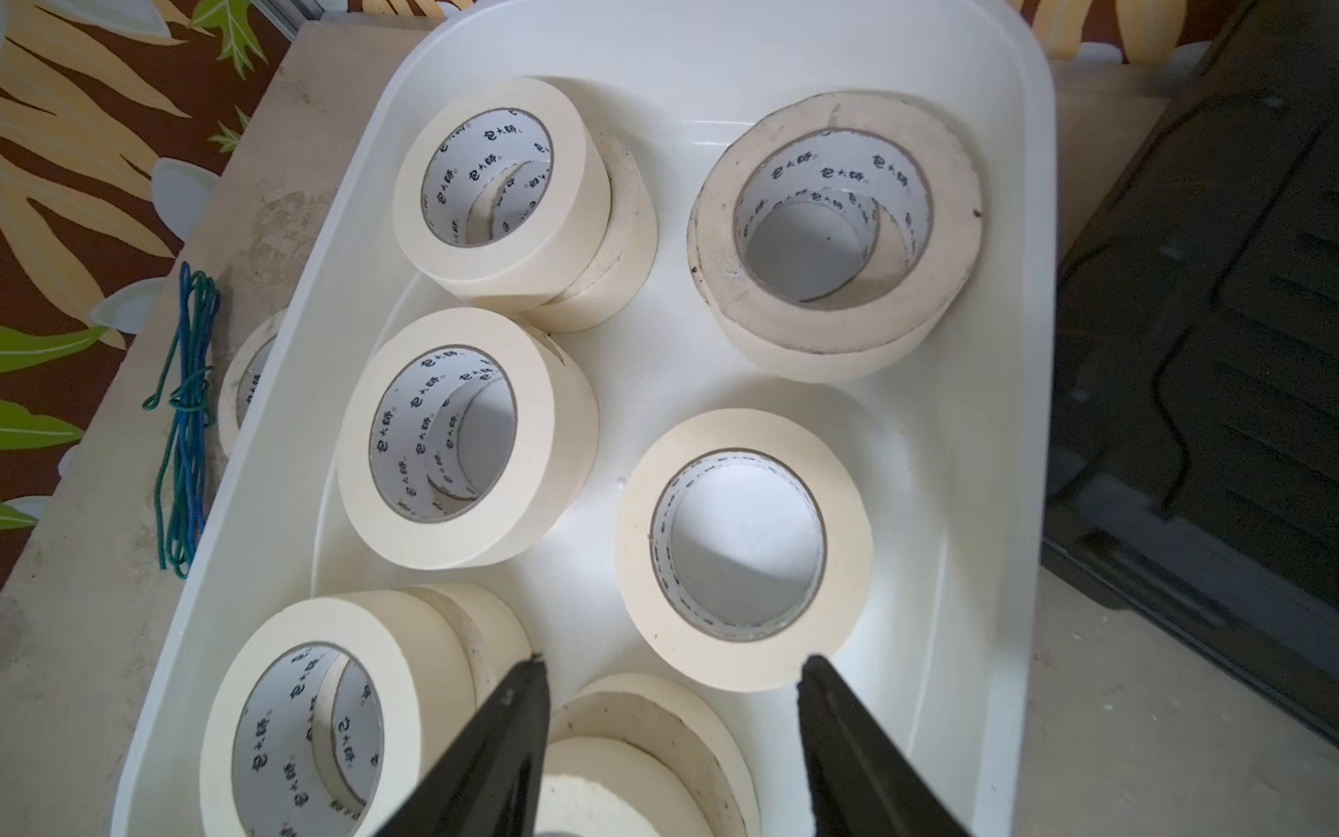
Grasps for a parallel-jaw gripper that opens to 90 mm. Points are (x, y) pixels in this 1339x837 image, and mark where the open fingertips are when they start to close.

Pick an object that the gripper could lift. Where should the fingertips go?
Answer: [[741, 596], [797, 684]]

